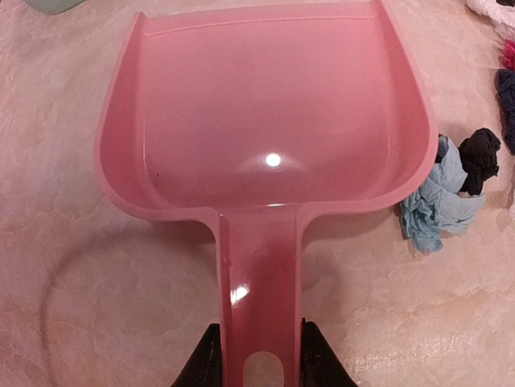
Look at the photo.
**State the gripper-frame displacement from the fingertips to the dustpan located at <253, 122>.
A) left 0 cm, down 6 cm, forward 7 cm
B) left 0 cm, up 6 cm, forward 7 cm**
B) left 0 cm, up 6 cm, forward 7 cm

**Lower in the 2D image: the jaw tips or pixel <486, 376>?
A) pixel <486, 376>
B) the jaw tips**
A) pixel <486, 376>

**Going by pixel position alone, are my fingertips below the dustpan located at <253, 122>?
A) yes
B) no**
A) yes

